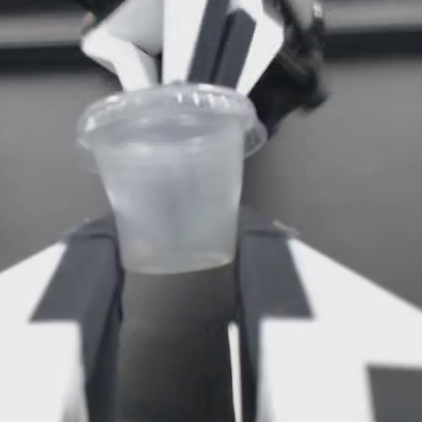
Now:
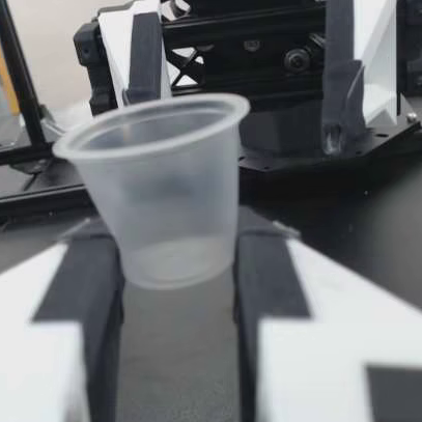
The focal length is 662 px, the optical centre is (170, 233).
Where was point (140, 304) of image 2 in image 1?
[11, 174]
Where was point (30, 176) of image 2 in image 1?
out of view
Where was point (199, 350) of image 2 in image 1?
[70, 226]
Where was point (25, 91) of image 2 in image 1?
out of view
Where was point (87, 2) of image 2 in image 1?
out of view
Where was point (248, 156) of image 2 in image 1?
hidden
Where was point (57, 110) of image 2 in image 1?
out of view
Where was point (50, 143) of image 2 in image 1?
out of view
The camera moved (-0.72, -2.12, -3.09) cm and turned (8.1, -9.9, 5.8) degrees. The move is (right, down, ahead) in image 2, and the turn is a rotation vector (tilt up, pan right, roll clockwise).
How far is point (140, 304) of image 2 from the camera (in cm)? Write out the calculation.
Same point in image 1: (11, 174)
Lens distortion: small
With the camera's turn undone = (11, 174) rotated by (-8.1, 9.9, -5.8) degrees = (128, 278)
Shift in y = 278 - 304 = -26 px
Pixels from centre = 278 - 233 = 45 px
Depth = (focal length * move down - pixels from centre * move ahead) / shift = (662 * (-2.12) - 45 * (-3.09)) / (-26) = (-1403.44 - (-139.05)) / (-26) = -1264.39 / (-26) = 48.6 cm
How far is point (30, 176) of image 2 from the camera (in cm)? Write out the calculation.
Same point in image 1: out of view, so can't triangulate
Depth ≈ 81.2 cm
